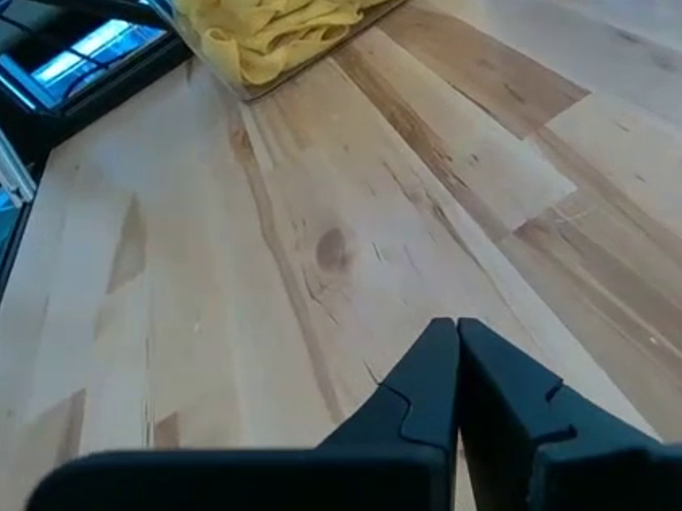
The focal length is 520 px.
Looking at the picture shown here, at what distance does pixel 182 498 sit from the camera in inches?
1.46

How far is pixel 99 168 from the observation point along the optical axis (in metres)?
0.528

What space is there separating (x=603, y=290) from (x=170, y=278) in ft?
0.830

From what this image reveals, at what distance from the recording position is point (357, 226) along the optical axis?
0.276 m

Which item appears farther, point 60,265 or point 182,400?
point 60,265

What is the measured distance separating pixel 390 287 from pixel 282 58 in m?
0.277

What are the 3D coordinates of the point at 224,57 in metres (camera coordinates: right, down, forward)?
(-0.089, -0.156, 0.424)

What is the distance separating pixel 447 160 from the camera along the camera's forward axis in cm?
27.3

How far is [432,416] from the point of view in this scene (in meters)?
0.064

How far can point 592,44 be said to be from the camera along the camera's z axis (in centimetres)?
27.3

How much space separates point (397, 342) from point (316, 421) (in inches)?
1.75

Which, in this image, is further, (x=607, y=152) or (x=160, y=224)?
(x=160, y=224)

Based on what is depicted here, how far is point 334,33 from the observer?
17.44 inches

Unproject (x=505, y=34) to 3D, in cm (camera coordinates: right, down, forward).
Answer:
(10.6, -14.2, 32.4)

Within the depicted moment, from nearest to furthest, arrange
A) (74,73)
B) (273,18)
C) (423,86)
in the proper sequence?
(423,86) < (273,18) < (74,73)

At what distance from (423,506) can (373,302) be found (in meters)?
0.200

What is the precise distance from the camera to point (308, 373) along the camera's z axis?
0.229 meters

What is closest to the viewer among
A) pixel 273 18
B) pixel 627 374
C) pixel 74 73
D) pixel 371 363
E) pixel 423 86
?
pixel 627 374

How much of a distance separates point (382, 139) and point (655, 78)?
0.151 metres

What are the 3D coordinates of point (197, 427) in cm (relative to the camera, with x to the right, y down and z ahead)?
(-6.3, 7.7, 24.2)

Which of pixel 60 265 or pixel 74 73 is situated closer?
pixel 60 265

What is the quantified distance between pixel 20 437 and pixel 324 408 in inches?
7.67

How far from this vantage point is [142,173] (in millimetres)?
468
